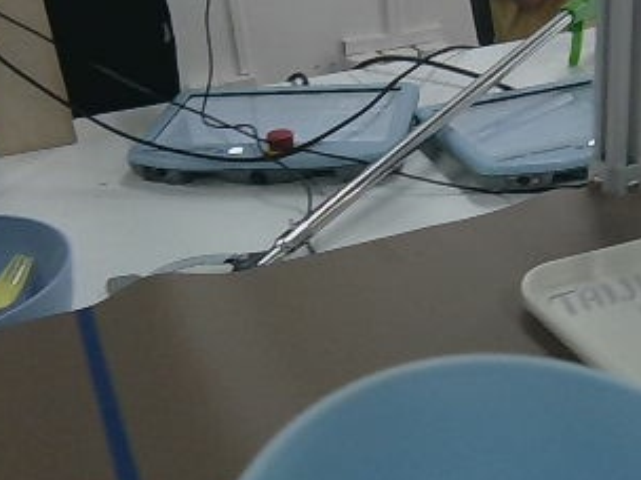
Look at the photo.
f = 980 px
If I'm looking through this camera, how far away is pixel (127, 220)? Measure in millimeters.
961 mm
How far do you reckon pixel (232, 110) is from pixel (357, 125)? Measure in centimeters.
16.0 cm
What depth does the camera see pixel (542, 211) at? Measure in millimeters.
670 mm
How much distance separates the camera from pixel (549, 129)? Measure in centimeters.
99.6 cm
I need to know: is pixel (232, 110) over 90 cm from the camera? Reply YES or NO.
YES
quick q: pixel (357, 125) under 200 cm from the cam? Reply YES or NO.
YES
